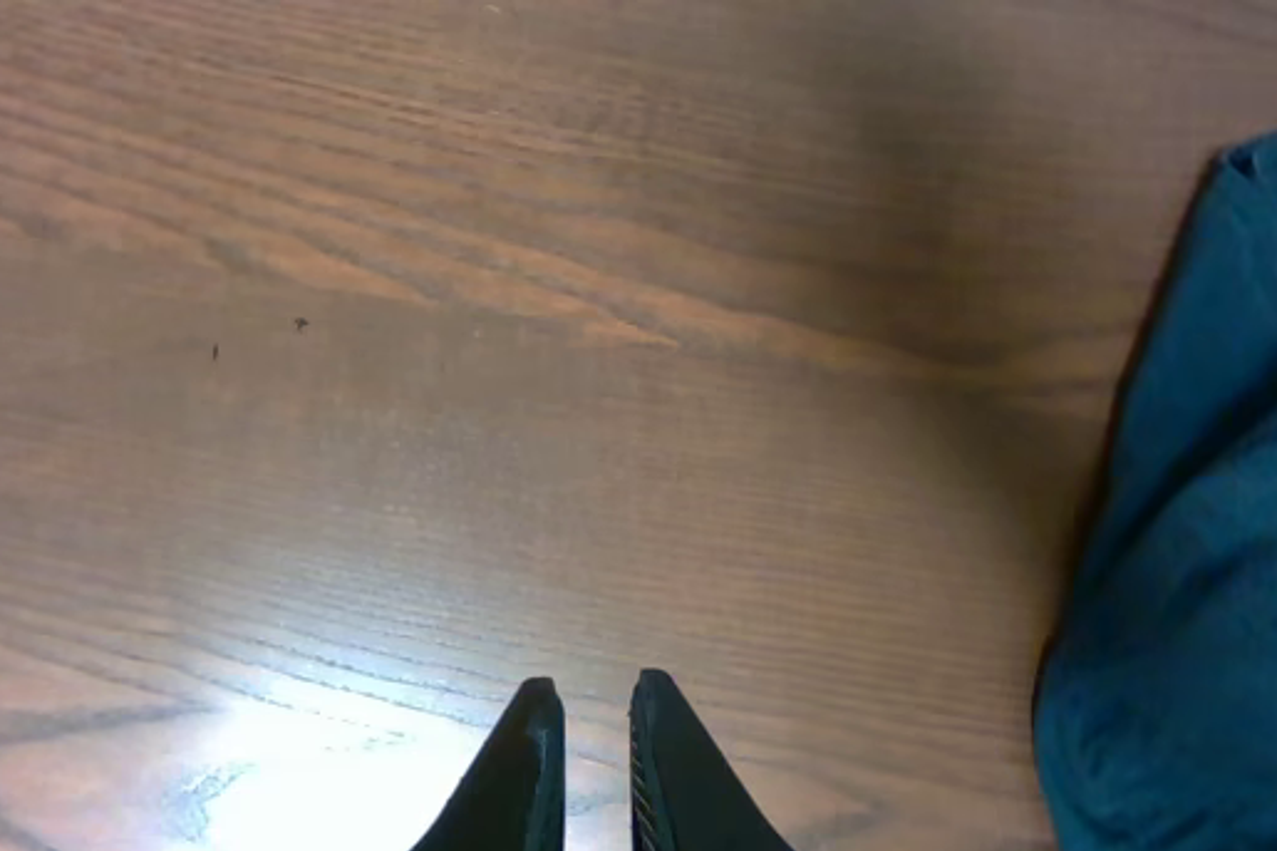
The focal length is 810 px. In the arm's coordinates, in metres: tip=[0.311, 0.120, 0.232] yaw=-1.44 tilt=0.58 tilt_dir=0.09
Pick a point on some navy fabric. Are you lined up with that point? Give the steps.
Navy fabric: at (1211, 715)
Spot straight below the gripper: (574, 614)
Gap right in the picture ≈ 0.257 m
Gap up in the picture ≈ -0.038 m
Picture right, in the arm's axes = (cos(yaw), sin(yaw)) = (cos(-1.44), sin(-1.44)) = (0.130, -0.991)
Picture up, in the arm's axes = (-sin(yaw), cos(yaw)) = (0.991, 0.130)
Move = gap right × picture right + gap up × picture up = 0.257 × (0.130, -0.991) + (-0.038) × (0.991, 0.130) = (-0.004, -0.260) m
New position = tip + move = (0.311, 0.120) + (-0.004, -0.260) = (0.307, -0.140) m
Distance to move = √((-0.004)² + (-0.260)²) = 0.260 m
Lined up (within 0.02 m)? 0.260 ≥ 0.02, so no
